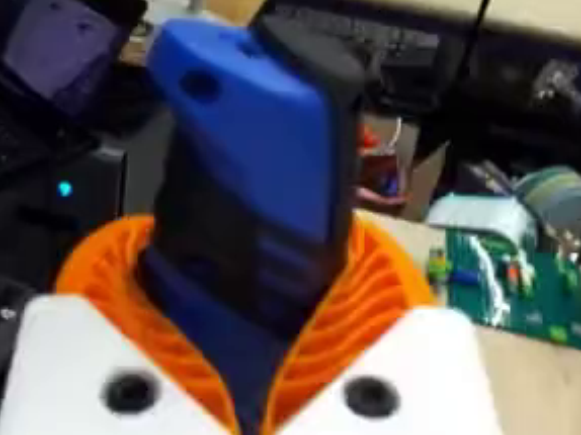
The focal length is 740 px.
Input: distance camera the point at column 114, row 189
No need to be exact. Say it as you would aloud.
Output: one hundred sixty-eight centimetres
Input: The point at column 454, row 237 — depth? No need to be exact. Say it as you would aloud.
Output: one hundred four centimetres
Input: Is the camera more than 84 centimetres away from the point at column 112, row 205?
Output: yep
Input: What's the camera's distance to the point at column 537, row 373? No need to be exact. Say it as you would aloud.
Output: eighty-five centimetres
Input: I want the depth gap: how far behind the point at column 561, row 278 is the point at column 573, row 43? No need to be exact. Say it as you would aloud.
Output: one hundred forty-two centimetres
Input: How far is the point at column 86, row 142 from me, looking through this camera? No need to be exact. Say it as you would aloud.
Output: ninety-four centimetres
Input: What distance is there between the point at column 114, row 189 and the point at column 537, row 373? No need to be exact. Say it as you would aloud.
Output: one hundred nine centimetres
